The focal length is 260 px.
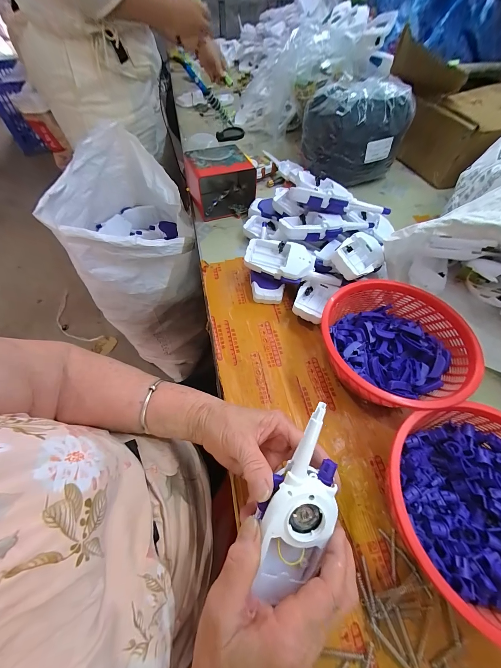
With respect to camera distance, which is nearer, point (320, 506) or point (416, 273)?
point (320, 506)

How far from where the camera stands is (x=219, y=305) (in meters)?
0.438

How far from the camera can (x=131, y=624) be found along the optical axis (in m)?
0.193

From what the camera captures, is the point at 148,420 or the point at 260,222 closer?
the point at 148,420

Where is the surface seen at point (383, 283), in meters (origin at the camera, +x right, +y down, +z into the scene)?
(0.190, -0.072, 0.374)

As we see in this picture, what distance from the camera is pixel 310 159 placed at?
0.641 m

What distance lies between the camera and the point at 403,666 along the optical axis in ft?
0.726

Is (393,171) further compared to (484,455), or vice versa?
(393,171)

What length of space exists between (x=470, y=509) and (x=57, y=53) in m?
1.001

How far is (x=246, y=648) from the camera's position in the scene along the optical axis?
0.171 m

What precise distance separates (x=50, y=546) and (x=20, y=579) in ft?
0.055

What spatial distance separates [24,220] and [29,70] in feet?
2.945

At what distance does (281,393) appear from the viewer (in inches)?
14.11

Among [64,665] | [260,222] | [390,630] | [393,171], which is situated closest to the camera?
[64,665]

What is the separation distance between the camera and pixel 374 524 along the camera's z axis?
0.280m

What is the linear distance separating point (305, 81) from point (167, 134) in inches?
19.26

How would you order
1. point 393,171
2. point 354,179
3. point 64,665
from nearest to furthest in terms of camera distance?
point 64,665 → point 354,179 → point 393,171

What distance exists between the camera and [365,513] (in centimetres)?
28.5

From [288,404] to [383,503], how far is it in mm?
147

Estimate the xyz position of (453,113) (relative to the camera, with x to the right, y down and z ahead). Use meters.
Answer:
(0.448, -0.486, 0.575)

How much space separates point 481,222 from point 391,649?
424mm

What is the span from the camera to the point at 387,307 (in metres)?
0.393

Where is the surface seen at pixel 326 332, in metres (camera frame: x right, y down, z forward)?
(0.093, -0.002, 0.318)
